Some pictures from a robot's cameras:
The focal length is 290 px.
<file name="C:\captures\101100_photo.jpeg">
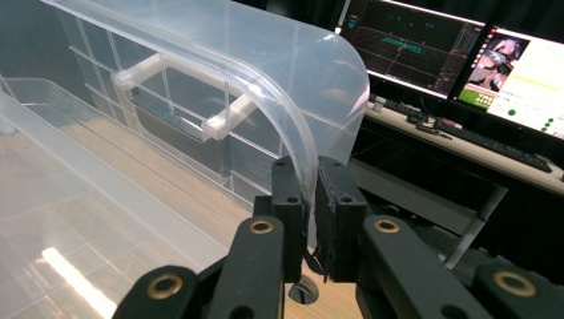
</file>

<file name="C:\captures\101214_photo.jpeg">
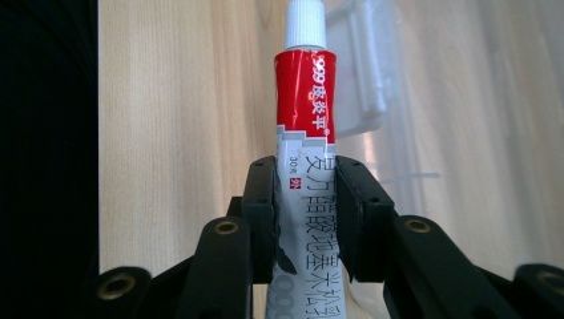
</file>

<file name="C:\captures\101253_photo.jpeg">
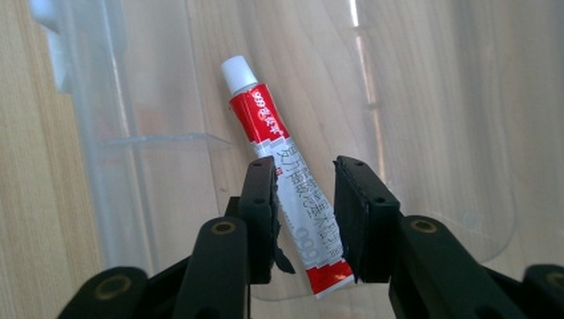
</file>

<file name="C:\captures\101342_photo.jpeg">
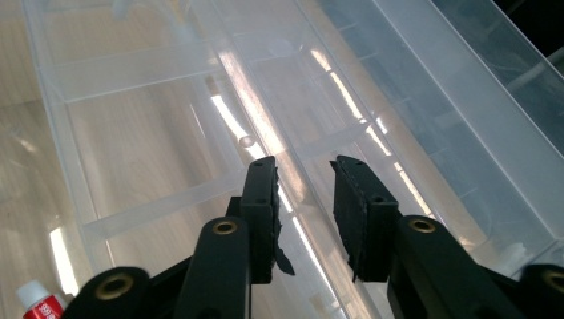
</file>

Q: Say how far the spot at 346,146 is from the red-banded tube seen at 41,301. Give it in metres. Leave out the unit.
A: 0.30
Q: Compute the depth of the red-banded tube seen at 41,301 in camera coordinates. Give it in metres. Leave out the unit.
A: 0.20
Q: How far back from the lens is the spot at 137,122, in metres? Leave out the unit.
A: 0.29
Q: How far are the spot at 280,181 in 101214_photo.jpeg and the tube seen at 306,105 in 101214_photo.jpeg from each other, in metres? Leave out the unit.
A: 0.03
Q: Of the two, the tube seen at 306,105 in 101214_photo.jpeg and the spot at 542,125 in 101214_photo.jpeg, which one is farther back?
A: spot at 542,125 in 101214_photo.jpeg
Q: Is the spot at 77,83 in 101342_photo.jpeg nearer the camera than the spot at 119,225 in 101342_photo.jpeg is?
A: No
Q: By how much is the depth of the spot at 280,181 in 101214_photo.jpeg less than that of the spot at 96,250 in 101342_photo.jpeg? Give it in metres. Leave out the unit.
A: 0.14
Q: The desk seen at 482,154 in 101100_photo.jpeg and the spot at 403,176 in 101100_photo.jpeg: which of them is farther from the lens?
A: spot at 403,176 in 101100_photo.jpeg
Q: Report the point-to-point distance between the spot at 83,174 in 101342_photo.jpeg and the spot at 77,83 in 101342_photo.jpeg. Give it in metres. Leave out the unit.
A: 0.10
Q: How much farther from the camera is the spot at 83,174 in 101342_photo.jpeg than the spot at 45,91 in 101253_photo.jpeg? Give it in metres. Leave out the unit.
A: 0.10
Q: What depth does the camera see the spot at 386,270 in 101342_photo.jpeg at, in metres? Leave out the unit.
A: 0.08
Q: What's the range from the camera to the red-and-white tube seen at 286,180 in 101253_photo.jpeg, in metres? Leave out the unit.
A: 0.14
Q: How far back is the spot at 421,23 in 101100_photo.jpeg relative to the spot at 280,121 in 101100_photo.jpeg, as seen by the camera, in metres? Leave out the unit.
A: 1.27
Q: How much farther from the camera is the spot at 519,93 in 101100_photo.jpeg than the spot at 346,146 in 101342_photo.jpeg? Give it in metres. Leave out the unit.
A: 0.93
